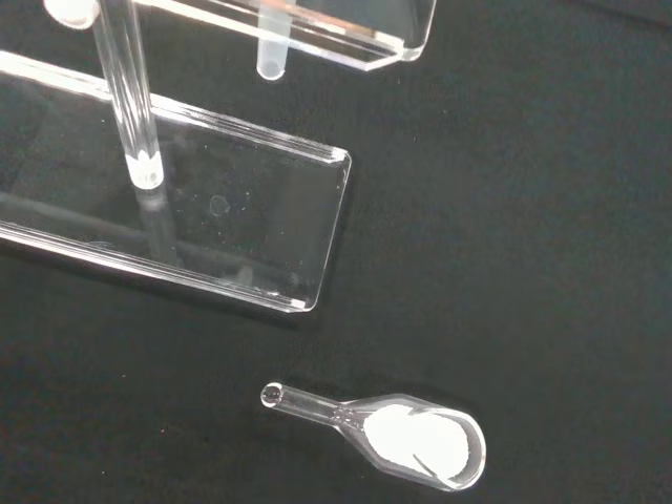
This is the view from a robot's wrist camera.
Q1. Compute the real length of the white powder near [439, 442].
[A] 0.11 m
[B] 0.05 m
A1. B

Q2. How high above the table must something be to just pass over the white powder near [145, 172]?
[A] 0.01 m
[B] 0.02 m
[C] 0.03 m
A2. C

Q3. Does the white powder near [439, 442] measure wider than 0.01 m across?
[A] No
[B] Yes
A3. B

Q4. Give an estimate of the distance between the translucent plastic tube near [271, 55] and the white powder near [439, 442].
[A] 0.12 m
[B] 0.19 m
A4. B

